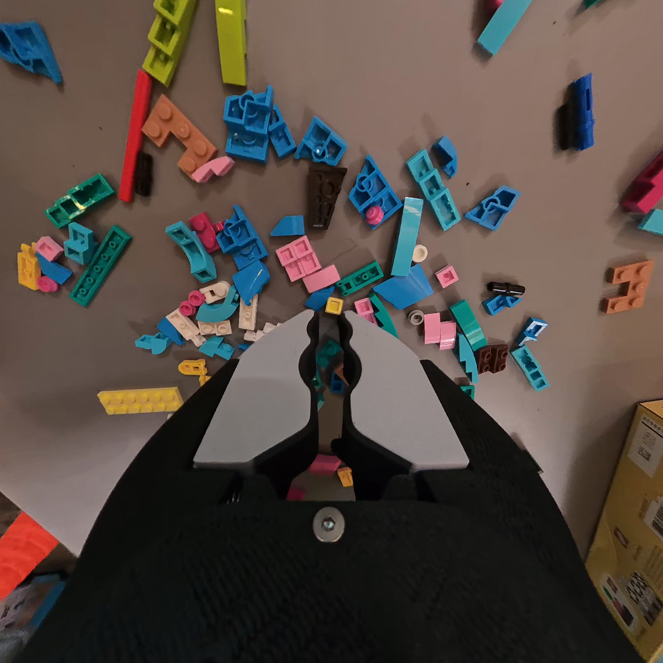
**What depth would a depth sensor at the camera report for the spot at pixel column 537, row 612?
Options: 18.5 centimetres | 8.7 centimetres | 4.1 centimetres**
4.1 centimetres

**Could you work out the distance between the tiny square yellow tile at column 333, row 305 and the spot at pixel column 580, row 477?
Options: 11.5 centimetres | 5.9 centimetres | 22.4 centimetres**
22.4 centimetres

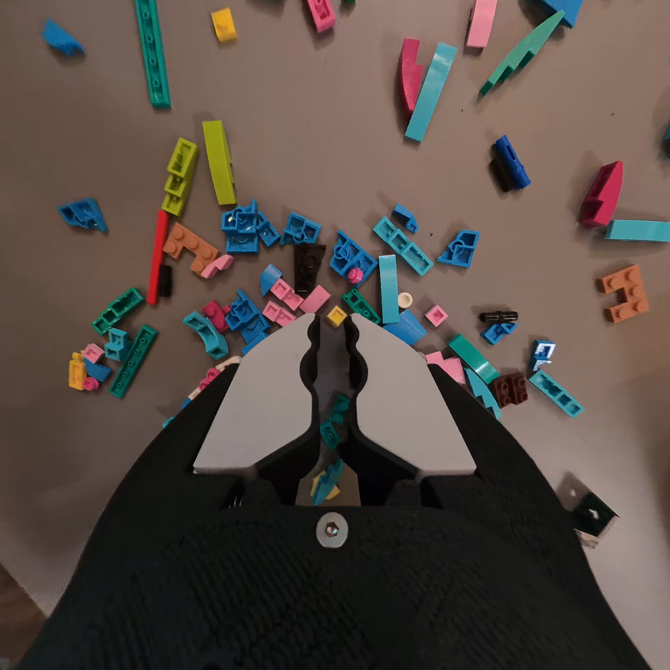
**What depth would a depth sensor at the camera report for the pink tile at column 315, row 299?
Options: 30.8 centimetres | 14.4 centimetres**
14.4 centimetres

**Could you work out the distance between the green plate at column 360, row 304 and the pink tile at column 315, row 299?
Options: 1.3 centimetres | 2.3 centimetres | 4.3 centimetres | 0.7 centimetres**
2.3 centimetres

